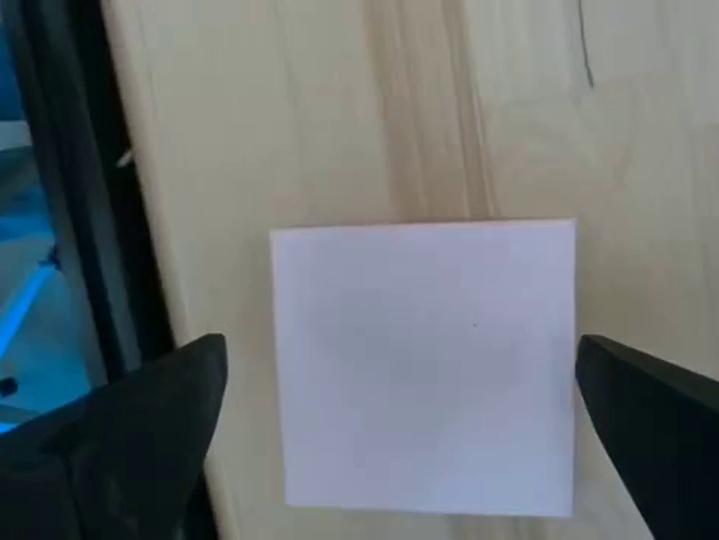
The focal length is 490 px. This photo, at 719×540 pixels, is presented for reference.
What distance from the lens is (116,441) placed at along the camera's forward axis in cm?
6.4

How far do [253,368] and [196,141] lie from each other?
6.3 centimetres

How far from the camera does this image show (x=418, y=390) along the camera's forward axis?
0.12 metres

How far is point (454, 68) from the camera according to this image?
0.12 m

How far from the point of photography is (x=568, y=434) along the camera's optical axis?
0.397ft

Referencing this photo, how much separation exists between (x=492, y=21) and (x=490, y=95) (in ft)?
0.06

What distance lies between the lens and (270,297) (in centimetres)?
13.1

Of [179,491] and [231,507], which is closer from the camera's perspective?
[179,491]

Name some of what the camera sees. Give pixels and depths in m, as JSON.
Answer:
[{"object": "black frame rail", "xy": [89, 225], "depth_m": 0.134}]

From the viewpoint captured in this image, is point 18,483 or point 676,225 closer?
point 18,483

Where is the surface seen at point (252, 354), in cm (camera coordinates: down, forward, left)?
(2.3, 13.5, 3.0)

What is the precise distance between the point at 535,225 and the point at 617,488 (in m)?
0.07

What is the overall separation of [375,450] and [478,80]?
0.10m

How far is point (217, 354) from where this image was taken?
3.78 inches

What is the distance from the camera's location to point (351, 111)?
0.405 feet

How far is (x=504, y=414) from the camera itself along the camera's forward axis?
12.3 cm

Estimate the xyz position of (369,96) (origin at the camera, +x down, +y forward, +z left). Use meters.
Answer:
(-0.044, 0.122, -0.002)

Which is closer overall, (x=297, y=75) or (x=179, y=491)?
(x=179, y=491)
